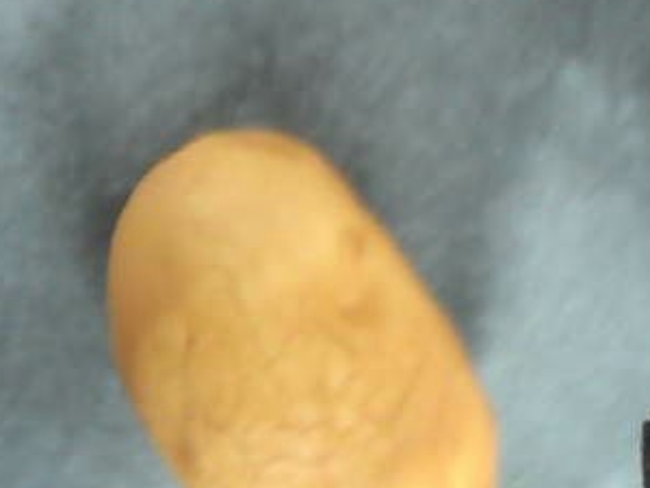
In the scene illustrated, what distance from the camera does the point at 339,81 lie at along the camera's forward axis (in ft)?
0.682

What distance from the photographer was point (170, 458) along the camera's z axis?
0.562ft

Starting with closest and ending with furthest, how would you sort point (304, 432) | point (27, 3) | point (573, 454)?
1. point (304, 432)
2. point (27, 3)
3. point (573, 454)

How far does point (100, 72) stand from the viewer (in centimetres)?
19.4

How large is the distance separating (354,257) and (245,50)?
2.41 inches

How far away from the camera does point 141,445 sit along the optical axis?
20.6cm

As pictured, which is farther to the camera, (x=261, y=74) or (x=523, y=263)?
(x=523, y=263)

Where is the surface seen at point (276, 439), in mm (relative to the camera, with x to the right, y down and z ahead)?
(-8, 31, 158)

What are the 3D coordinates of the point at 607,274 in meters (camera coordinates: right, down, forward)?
(0.067, 0.007, 0.233)

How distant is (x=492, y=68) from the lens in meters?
0.218

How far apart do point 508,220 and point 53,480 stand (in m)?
0.113

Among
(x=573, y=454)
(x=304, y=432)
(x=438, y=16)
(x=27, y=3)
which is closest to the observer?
(x=304, y=432)

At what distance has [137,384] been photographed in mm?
171

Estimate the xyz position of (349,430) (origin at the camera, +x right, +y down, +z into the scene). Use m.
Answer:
(0.004, 0.030, 0.160)

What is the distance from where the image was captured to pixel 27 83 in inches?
7.47

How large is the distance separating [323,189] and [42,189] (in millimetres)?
60

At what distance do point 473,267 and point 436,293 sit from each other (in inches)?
0.41

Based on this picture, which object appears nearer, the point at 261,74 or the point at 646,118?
the point at 261,74

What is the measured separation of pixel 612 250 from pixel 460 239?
0.128ft

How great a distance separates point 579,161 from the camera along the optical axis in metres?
0.227

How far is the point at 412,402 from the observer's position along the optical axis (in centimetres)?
16.2

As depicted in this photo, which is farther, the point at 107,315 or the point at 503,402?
the point at 503,402

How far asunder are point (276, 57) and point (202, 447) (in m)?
0.084
